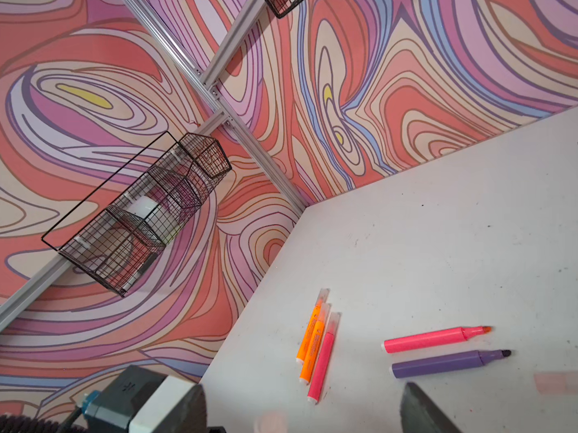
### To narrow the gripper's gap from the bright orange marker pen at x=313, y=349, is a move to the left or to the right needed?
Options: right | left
right

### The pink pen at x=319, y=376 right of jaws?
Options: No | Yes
Yes

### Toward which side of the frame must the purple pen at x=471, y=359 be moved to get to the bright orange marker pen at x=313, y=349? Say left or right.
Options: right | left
left

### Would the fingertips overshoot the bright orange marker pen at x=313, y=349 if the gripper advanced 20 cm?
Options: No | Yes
No

